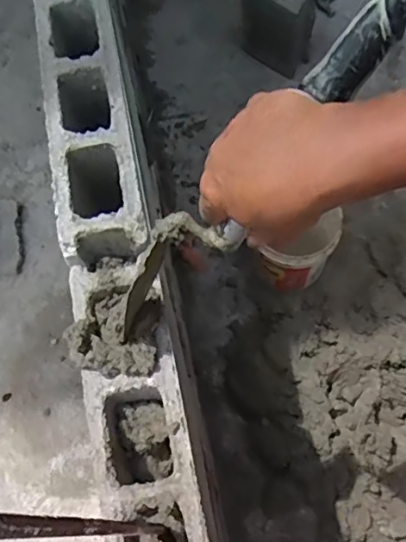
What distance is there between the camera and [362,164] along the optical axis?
0.33 metres

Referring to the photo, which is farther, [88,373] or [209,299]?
[209,299]

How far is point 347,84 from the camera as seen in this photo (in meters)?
0.37

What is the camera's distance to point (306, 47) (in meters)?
1.66

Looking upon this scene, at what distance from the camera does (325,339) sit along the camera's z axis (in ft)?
3.93

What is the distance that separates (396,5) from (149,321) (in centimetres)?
34.9

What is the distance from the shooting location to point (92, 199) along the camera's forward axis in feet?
2.40

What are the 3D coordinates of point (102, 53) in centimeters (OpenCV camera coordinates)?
(-12.1, -25.9, 75.3)

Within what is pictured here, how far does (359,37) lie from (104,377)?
0.37m

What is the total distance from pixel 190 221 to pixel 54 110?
32.0 centimetres

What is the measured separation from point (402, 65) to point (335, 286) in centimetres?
71.8

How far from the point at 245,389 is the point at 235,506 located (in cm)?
25.6

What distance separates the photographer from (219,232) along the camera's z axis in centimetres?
46.0

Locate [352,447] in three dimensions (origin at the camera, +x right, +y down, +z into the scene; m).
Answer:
(0.314, 0.372, 1.103)

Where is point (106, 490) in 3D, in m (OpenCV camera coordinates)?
(-0.090, 0.207, 0.501)

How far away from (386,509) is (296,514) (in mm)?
196

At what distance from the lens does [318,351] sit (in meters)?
1.17

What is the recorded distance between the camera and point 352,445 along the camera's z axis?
3.627 feet

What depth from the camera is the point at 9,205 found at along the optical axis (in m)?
1.52
